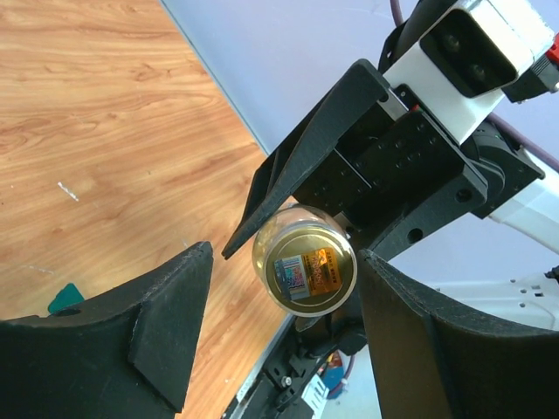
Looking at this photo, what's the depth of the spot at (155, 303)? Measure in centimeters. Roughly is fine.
around 9 centimeters

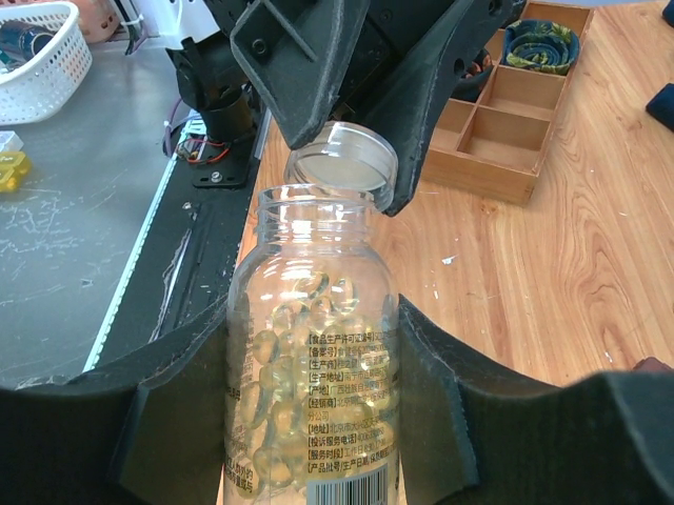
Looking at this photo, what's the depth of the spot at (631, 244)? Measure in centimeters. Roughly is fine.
around 40 centimeters

